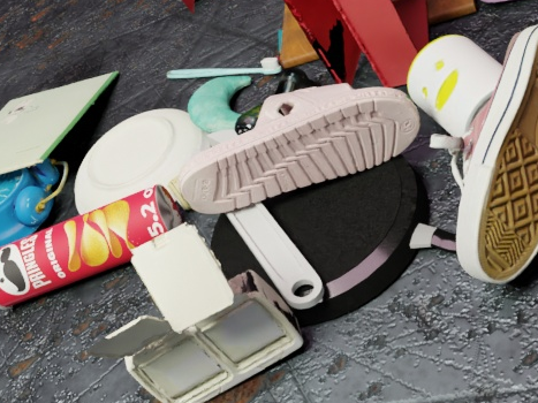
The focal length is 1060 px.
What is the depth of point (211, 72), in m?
1.292
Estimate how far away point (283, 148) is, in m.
0.989
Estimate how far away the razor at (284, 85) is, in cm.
113.6
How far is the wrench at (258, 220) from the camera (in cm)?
104.2
